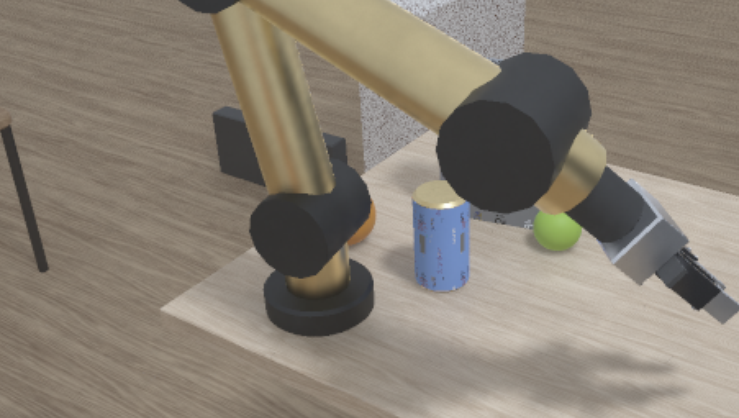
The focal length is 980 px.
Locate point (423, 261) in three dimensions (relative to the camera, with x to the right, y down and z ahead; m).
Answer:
(0.064, 0.062, 1.155)

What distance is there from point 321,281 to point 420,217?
0.447 feet

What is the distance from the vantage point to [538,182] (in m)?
0.764

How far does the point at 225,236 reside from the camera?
2776 millimetres

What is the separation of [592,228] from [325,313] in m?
0.359

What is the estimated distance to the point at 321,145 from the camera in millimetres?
1055

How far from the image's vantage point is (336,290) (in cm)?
111.4

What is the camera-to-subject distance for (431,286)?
3.823 ft

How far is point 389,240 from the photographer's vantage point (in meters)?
1.284

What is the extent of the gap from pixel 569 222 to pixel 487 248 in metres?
0.111

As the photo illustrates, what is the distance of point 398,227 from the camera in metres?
1.313

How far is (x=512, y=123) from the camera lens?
2.462ft

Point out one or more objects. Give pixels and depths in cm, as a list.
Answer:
- can (439,236): 112.8 cm

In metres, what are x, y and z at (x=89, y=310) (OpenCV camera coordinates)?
(-0.716, 0.260, 2.489)
